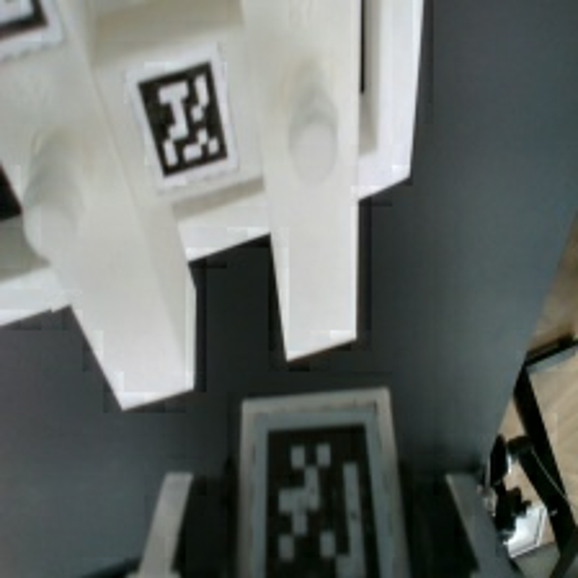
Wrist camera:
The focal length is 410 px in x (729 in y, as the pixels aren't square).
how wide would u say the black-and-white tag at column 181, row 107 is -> 2.4 cm
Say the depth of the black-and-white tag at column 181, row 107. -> 11.6 cm
